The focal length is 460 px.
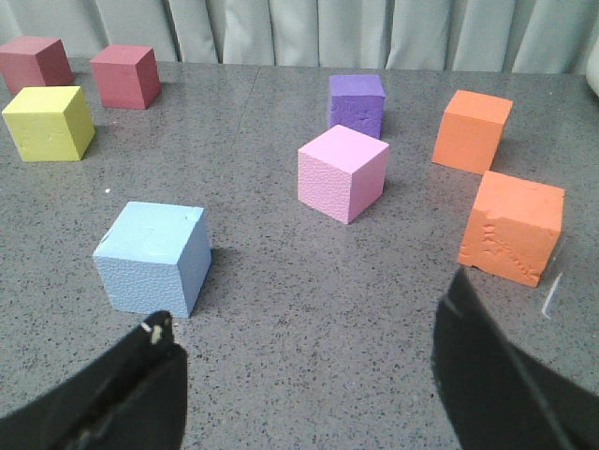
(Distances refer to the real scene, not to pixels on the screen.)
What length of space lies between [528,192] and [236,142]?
31.8 centimetres

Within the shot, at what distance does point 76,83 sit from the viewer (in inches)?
26.14

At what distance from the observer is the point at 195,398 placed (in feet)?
0.984

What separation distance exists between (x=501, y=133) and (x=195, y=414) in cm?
38.3

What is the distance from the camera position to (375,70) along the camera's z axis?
2.339ft

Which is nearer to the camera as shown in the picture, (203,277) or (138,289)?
(138,289)

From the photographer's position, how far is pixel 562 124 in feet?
1.903

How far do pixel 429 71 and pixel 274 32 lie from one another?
242 millimetres

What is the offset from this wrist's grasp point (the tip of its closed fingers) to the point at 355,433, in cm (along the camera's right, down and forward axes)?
(3.3, 10.1, 16.6)

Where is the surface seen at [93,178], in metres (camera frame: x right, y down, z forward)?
(-0.213, -0.037, 0.486)

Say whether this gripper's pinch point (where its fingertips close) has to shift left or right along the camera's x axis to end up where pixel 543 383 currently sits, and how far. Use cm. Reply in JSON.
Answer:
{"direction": "right", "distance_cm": 3.8}

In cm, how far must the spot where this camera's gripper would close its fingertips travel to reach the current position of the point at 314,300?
24.8

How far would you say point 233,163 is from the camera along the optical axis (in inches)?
20.12

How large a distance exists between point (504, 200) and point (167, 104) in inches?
17.37

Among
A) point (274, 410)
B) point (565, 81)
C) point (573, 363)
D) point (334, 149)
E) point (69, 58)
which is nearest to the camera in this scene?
point (274, 410)

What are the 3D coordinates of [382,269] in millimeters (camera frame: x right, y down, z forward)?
(72, 47, 388)

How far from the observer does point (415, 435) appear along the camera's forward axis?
28.2 cm

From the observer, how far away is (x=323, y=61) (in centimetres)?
71.7

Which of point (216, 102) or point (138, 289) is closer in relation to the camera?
point (138, 289)

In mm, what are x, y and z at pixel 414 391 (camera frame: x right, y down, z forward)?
(77, 116, 304)

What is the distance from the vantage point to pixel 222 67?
71.2 cm

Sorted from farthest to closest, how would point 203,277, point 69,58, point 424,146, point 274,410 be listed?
point 69,58
point 424,146
point 203,277
point 274,410

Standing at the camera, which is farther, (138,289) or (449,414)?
(138,289)

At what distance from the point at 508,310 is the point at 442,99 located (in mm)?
363

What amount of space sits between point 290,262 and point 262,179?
0.415 feet

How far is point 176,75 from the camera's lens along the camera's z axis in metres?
0.689

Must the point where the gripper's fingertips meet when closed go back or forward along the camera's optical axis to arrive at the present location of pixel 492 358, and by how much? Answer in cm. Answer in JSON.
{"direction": "back", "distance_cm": 3.1}
